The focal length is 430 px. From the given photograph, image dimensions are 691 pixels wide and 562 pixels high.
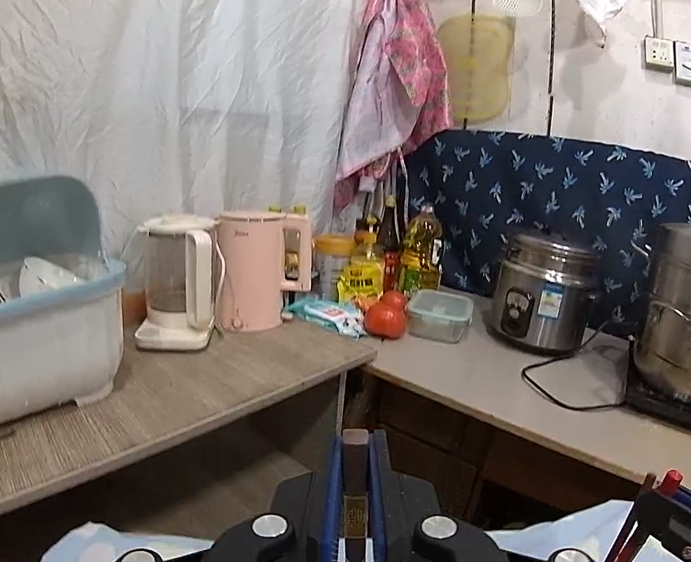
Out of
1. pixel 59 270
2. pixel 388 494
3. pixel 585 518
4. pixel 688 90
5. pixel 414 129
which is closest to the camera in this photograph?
pixel 388 494

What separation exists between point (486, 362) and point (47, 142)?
95.9 cm

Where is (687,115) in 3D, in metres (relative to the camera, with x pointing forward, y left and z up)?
(0.872, -0.958, 0.509)

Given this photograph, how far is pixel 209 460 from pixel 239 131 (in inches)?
30.83

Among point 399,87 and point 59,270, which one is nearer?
point 59,270

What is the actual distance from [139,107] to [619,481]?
3.563 ft

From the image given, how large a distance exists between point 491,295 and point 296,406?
0.731 meters

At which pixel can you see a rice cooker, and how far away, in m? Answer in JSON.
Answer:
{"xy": [547, 295], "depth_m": 0.870}

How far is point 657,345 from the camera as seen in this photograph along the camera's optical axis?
0.669 meters

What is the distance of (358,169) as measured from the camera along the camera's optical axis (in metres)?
1.241

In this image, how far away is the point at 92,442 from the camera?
45.2cm

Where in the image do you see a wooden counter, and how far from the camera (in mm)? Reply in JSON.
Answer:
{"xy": [145, 408], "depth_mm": 544}

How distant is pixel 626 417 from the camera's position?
2.152 feet

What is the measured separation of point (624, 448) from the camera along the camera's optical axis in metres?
0.562

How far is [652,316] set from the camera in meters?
0.686

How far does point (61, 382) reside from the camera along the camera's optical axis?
0.479 metres

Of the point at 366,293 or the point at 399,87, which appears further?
the point at 399,87

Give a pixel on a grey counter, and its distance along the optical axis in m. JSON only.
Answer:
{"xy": [494, 380], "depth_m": 0.785}

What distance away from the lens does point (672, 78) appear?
2.878ft

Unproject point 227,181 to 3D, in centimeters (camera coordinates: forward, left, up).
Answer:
(97.5, 27.7, 23.7)
